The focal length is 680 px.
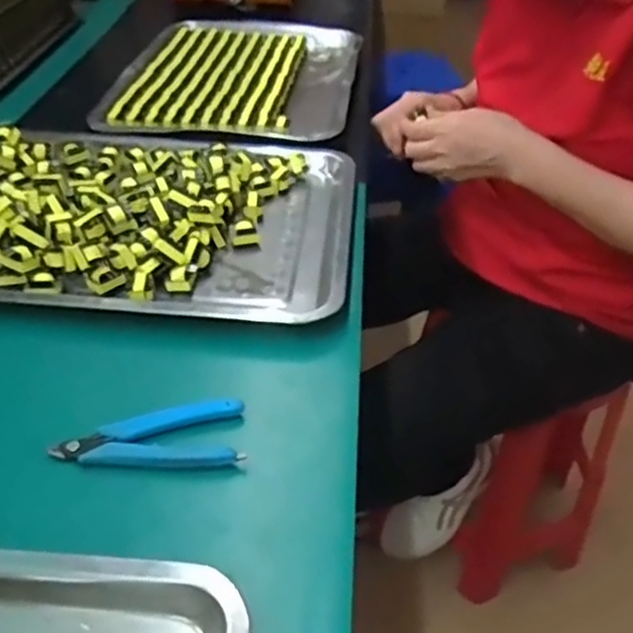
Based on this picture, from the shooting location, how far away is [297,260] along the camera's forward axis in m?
0.602

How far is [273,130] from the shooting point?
763mm

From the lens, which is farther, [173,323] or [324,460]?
[173,323]

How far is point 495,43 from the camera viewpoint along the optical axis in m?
0.862

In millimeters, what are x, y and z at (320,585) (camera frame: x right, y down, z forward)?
(2, 143, 352)

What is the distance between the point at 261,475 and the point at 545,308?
54.8 centimetres

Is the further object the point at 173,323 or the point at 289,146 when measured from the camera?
the point at 289,146

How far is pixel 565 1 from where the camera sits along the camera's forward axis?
73.7cm

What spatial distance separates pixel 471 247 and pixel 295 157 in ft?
0.973

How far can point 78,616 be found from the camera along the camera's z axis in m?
0.327

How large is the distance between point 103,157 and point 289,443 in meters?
0.432

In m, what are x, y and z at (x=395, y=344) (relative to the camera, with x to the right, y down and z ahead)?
(0.119, 0.043, 1.029)

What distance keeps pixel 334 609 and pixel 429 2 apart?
2195 mm

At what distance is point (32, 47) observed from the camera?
39.72 inches

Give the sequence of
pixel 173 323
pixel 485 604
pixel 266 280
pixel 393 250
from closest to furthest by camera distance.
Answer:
pixel 173 323
pixel 266 280
pixel 393 250
pixel 485 604

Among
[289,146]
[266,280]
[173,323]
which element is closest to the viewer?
[173,323]

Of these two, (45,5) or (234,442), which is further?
(45,5)

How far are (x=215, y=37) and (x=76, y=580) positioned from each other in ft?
2.884

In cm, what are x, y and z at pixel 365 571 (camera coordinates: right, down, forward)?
(8.3, 43.4, 113.2)

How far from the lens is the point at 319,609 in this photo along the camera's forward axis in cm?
34.1

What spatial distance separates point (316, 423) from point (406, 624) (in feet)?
2.753

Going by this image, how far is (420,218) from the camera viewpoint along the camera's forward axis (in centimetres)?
102.6

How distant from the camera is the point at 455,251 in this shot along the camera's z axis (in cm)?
91.4
